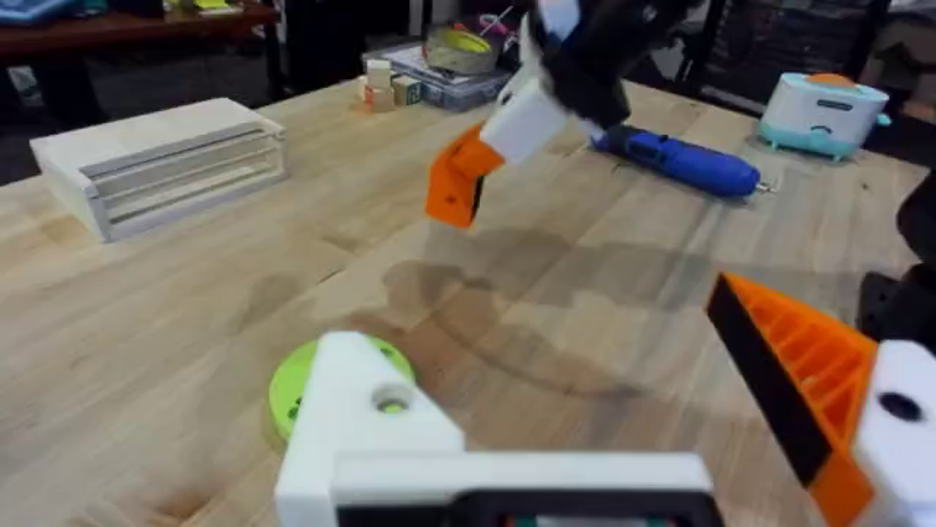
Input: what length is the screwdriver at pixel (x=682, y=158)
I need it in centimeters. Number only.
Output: 18.8
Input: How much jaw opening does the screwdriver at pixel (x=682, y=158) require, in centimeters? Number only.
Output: 4.4
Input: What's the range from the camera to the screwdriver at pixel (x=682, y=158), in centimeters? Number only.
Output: 62.8
